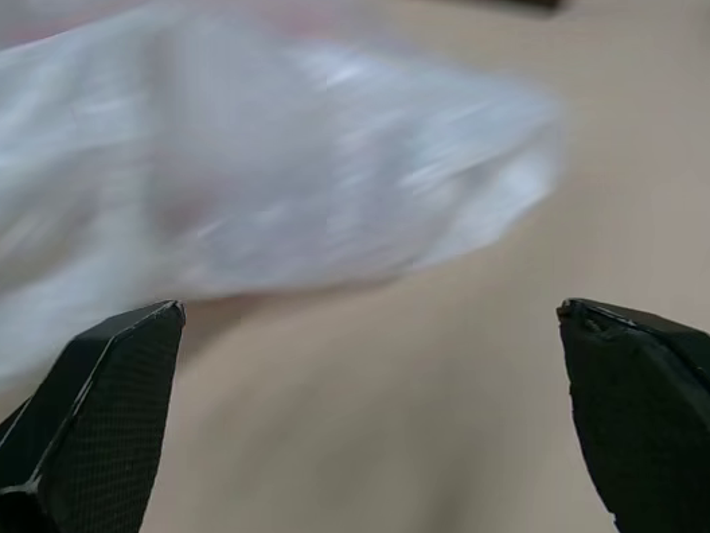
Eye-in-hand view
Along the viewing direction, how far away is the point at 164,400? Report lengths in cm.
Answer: 8.8cm
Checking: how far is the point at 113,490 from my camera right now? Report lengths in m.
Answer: 0.066m
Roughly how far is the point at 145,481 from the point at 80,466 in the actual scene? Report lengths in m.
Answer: 0.020m
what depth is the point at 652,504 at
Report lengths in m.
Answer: 0.072m
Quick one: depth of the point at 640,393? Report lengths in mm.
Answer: 75mm
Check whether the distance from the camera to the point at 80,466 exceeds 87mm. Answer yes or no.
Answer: no
